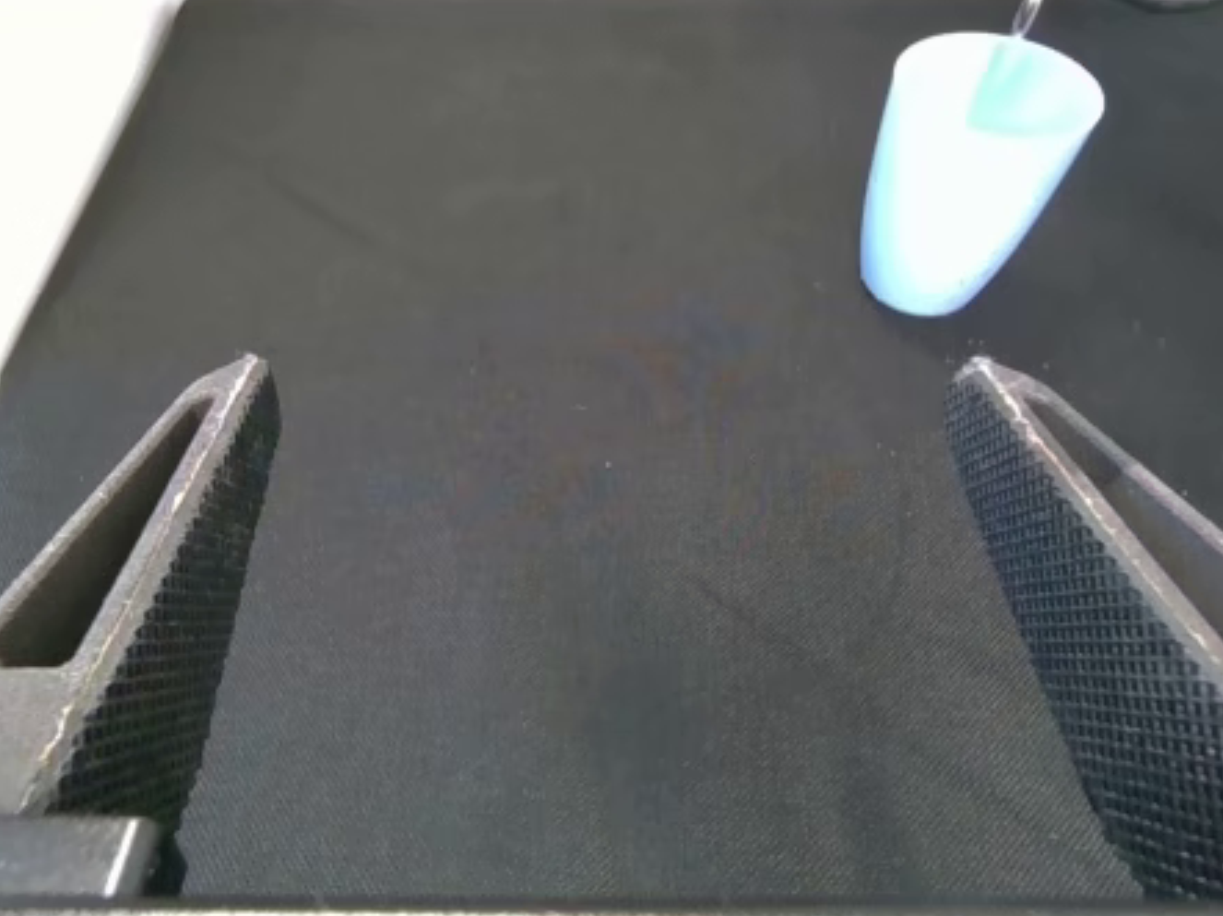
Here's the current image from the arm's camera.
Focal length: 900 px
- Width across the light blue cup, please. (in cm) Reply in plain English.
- Measured across, the light blue cup comes to 7.2 cm.
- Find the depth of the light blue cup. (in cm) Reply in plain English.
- The z-distance from the camera to the light blue cup is 39.2 cm.
